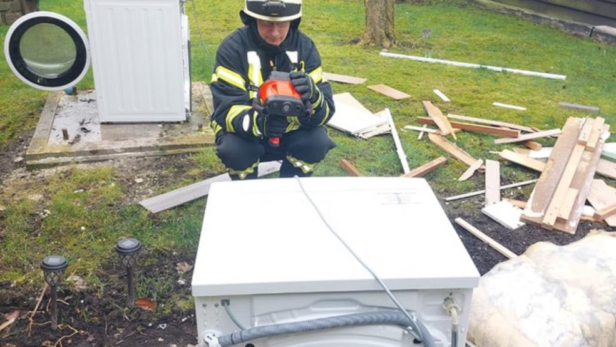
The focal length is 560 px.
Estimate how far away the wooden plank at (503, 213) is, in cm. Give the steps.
Endpoints: (490, 204), (523, 225)
Actual size ≈ 25.9 cm
Size in pixels = √((523 − 490)² + (225 − 204)²) = 39 px
Depth = focal length × actual size / size in pixels = 560 × 25.9 / 39 = 371.9 cm
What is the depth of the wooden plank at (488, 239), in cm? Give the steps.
Endpoints: (455, 218), (514, 257)
Actual size ≈ 42.5 cm
Size in pixels = √((514 − 455)² + (257 − 218)²) = 71 px
Depth = focal length × actual size / size in pixels = 560 × 42.5 / 71 = 335.2 cm
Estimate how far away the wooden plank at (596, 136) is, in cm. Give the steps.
Endpoints: (600, 117), (591, 151)
Actual size ≈ 26.3 cm
Size in pixels = √((600 − 591)² + (151 − 117)²) = 35 px
Depth = focal length × actual size / size in pixels = 560 × 26.3 / 35 = 420.8 cm
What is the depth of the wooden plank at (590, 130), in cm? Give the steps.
Endpoints: (597, 117), (588, 146)
Actual size ≈ 23.3 cm
Size in pixels = √((597 − 588)² + (146 − 117)²) = 30 px
Depth = focal length × actual size / size in pixels = 560 × 23.3 / 30 = 434.9 cm
